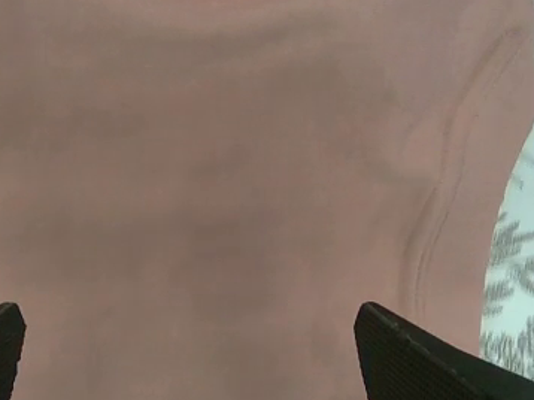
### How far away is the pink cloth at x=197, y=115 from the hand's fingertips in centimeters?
7.9 centimetres

